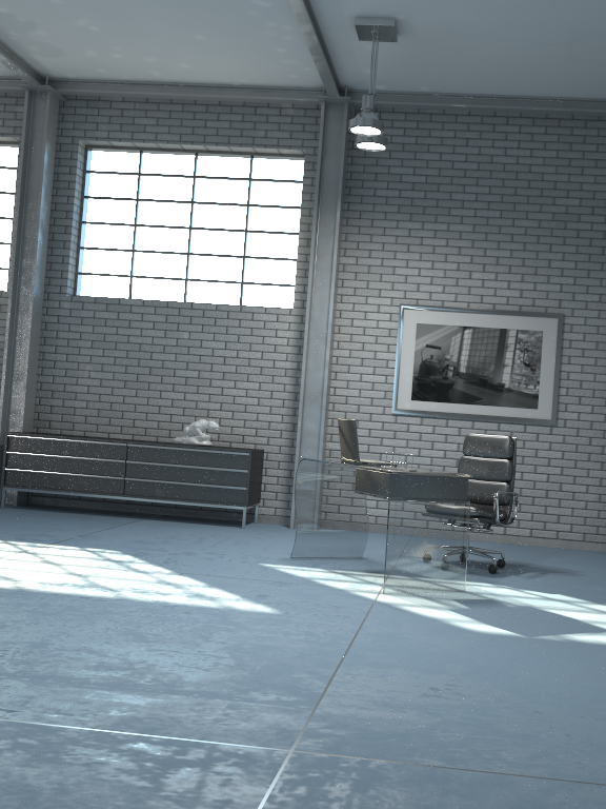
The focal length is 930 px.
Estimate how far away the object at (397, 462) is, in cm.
568.8
